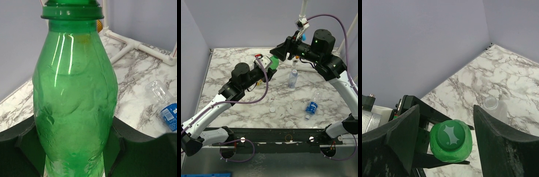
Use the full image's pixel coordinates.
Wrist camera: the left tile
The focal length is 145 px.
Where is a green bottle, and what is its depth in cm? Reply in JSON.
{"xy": [73, 99], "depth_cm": 7.2}
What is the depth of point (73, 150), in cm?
8.5
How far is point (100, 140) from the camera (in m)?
0.090
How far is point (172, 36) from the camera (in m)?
0.656
